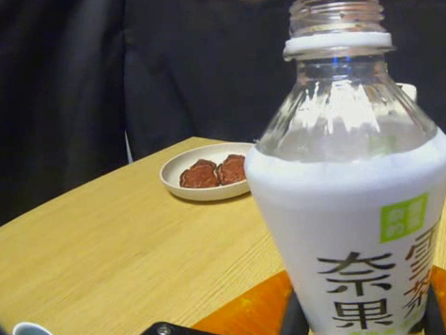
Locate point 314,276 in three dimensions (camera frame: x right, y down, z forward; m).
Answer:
(0.023, 0.036, 0.082)

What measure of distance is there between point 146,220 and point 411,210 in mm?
412

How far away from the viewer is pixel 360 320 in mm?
84

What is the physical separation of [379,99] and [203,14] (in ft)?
2.411

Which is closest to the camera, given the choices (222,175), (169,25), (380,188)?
(380,188)

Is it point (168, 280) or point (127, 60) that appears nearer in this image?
point (168, 280)

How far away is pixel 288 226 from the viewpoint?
0.249ft

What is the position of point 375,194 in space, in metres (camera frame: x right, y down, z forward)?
(0.032, 0.007, 0.060)

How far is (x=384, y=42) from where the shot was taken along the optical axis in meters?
0.065

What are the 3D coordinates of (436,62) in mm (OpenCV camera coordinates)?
(316, -190, 362)

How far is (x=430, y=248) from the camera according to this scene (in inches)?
2.80

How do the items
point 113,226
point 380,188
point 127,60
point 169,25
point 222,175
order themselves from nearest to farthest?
1. point 380,188
2. point 113,226
3. point 222,175
4. point 169,25
5. point 127,60

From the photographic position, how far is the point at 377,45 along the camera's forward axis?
0.065 metres

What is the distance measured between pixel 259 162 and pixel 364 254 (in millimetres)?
38

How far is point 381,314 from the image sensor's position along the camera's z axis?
0.081 meters

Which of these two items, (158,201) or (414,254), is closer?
(414,254)

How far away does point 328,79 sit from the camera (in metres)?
0.072

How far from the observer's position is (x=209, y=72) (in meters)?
0.736

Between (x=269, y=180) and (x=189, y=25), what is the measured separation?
0.782 m

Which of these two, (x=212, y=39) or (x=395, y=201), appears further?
(x=212, y=39)

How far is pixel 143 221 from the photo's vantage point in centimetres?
43.3

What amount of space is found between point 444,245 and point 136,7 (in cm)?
107.4

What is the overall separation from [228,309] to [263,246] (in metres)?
0.219
